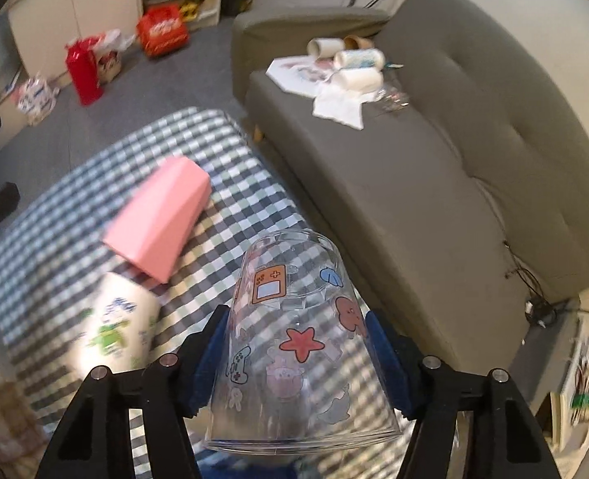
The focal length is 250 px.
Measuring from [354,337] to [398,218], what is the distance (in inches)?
20.10

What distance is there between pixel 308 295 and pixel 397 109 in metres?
0.746

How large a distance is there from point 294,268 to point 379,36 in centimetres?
97.6

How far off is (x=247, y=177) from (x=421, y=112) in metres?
0.747

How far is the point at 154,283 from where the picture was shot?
0.667 ft

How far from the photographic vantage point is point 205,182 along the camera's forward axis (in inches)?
8.03

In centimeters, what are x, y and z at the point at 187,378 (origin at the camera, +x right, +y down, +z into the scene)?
(-3.4, 4.3, 6.6)

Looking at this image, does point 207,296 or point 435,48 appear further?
point 435,48

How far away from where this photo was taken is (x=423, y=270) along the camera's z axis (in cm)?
51.4

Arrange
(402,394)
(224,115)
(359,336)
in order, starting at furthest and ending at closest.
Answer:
(224,115), (359,336), (402,394)

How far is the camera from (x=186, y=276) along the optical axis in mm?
212

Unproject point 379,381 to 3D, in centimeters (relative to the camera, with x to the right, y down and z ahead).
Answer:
(2.9, 4.9, 7.5)

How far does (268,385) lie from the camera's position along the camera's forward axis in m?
0.069

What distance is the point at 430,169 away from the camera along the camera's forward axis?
0.615 meters

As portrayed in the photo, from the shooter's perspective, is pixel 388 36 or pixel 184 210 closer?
pixel 184 210

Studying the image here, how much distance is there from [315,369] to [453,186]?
0.734 meters

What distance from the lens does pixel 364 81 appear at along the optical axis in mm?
622

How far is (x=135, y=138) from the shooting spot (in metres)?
0.240

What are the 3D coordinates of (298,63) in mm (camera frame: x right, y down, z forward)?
(9, -537, 642)

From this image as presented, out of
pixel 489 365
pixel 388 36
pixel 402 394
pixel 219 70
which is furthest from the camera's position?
pixel 219 70

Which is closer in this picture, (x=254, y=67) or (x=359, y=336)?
(x=359, y=336)

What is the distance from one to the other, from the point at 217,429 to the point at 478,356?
0.694 meters

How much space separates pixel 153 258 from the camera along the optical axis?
16.6 centimetres
